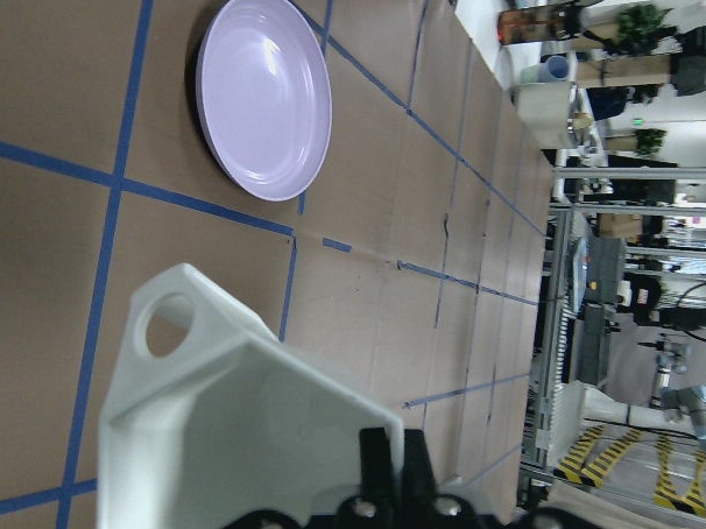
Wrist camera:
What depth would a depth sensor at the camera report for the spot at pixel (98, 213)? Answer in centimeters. Approximately 40.6 cm.
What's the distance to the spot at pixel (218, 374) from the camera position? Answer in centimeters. 20.6 cm or so.
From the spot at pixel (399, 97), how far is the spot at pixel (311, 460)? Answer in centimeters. About 69.3 cm, straight-line.
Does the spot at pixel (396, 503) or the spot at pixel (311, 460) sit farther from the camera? It's the spot at pixel (311, 460).
